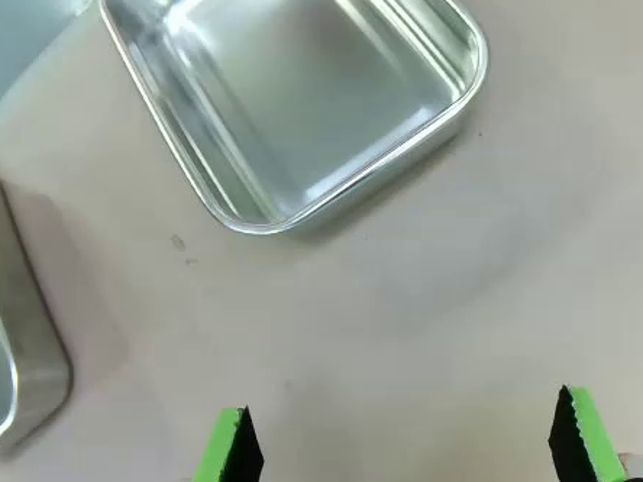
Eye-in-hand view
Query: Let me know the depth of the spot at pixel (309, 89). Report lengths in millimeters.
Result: 258
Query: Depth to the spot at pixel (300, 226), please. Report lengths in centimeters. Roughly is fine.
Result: 21
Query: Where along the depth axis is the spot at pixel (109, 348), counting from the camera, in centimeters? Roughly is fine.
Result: 27
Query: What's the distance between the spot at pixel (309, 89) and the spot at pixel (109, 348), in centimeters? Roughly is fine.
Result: 17
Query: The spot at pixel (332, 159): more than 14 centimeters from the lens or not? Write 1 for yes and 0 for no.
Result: 1
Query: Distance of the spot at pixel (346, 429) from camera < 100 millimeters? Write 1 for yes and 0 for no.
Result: 0
